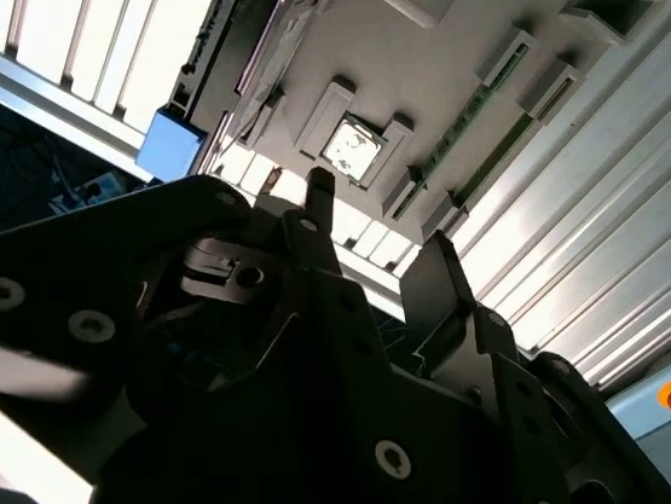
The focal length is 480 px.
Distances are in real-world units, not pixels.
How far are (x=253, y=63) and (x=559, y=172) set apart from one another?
259 mm

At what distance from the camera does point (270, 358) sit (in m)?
0.083

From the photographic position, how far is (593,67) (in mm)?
304

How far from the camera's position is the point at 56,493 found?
6.1 cm

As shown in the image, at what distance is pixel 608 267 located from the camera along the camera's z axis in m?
0.384

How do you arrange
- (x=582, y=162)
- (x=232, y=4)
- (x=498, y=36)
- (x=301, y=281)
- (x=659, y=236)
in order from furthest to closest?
(x=659, y=236) → (x=582, y=162) → (x=498, y=36) → (x=232, y=4) → (x=301, y=281)

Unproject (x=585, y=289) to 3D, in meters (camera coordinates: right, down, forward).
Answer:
(0.209, 0.031, 0.397)

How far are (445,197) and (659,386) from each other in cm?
25.4

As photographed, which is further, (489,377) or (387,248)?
(387,248)

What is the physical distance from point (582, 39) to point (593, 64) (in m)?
0.018

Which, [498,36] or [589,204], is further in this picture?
[589,204]

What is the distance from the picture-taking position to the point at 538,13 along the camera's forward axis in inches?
11.42

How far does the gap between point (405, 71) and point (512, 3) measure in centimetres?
7.3

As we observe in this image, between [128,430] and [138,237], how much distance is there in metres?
0.035

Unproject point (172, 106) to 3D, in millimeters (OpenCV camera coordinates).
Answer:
(-64, -57, 187)

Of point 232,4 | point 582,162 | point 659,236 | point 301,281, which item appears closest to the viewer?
point 301,281

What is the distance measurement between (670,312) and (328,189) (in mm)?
393

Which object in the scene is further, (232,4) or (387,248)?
(387,248)

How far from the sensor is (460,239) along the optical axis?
383mm

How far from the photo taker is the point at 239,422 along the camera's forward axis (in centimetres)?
6.9

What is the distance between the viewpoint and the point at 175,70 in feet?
1.089

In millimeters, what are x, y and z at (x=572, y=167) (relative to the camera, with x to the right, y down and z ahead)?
(172, -61, 345)

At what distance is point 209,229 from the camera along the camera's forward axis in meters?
0.100
